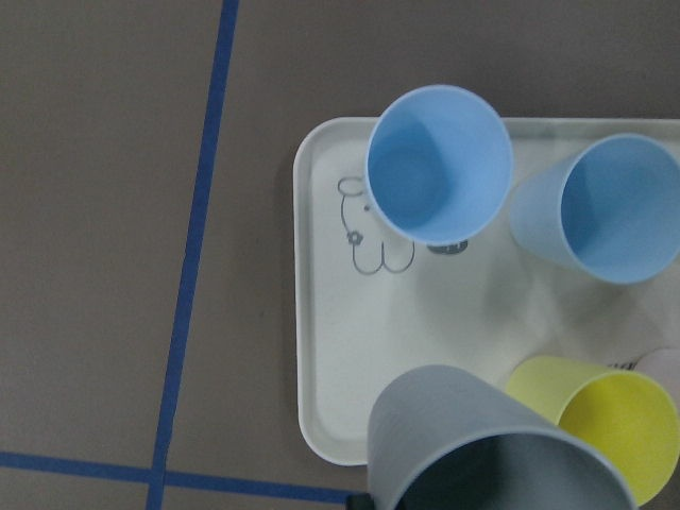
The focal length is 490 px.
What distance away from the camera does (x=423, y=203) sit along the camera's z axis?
328mm

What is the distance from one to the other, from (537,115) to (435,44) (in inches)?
3.36

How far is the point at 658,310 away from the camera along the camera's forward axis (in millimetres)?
354

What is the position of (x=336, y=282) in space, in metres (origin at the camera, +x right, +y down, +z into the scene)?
(-0.003, 0.016, 0.329)

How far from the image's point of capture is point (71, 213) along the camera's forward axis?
310 mm

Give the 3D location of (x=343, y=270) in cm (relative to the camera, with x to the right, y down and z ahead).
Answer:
(0.2, 0.8, 32.9)

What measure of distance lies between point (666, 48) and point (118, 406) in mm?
448

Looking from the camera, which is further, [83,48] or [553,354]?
[553,354]

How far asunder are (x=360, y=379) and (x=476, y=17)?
256mm

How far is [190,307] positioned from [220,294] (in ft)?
0.068

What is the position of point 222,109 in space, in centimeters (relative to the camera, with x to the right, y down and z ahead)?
(-7.6, -9.5, 31.8)

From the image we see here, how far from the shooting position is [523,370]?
33.6 cm

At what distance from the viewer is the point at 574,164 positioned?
0.845 ft

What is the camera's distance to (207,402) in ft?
1.065

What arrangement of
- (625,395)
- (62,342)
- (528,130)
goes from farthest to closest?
(528,130) > (62,342) > (625,395)

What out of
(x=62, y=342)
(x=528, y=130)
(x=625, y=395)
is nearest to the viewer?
(x=625, y=395)

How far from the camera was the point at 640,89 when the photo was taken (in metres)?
0.347

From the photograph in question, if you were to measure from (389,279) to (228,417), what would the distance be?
14.0cm

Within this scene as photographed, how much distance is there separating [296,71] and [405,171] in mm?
96

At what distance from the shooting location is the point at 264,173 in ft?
1.057

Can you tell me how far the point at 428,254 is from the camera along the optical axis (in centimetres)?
33.5

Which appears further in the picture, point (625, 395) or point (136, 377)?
point (136, 377)
